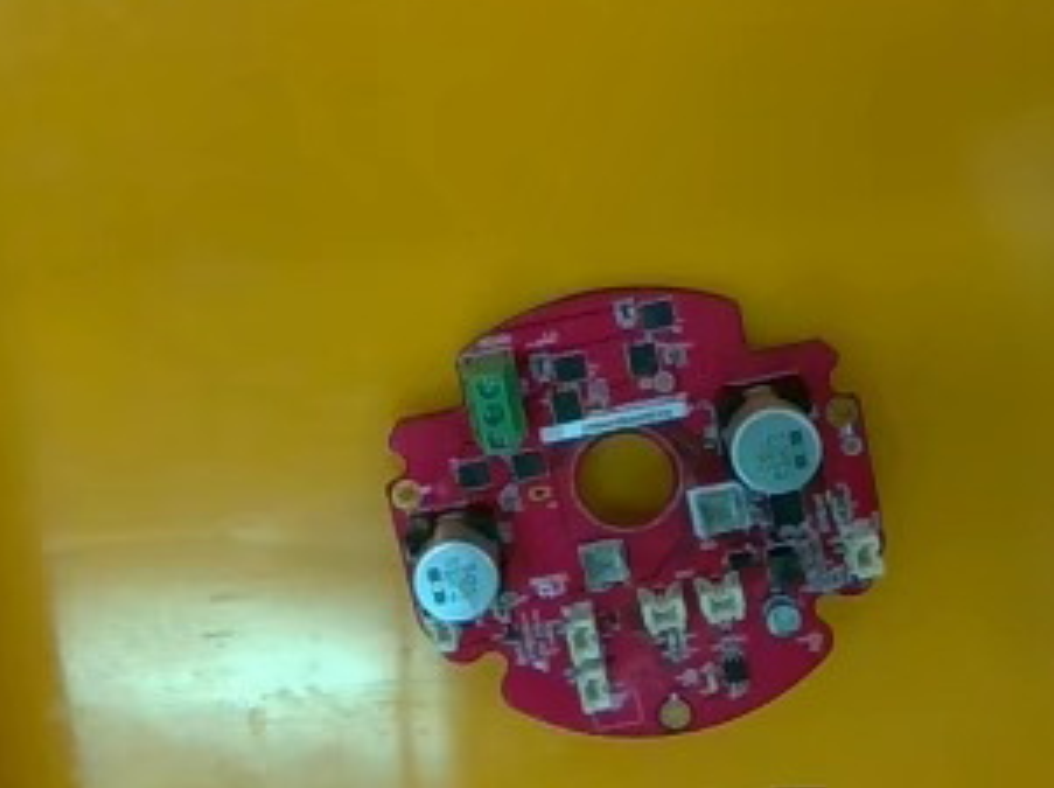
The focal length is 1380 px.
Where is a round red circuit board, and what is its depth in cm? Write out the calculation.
Position in the image: (625, 516)
Edge pixels: (409, 569), (867, 455)
Span in the image = sqrt((867 - 409)^2 + (569 - 455)^2) = 472 px
Real span ≈ 8.9 cm
Depth = focal length * real span / span in the image = 1380 * 8.9 / 472 = 26.0 cm
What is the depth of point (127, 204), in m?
0.259
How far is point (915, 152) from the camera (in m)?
0.248
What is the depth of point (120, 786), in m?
0.302
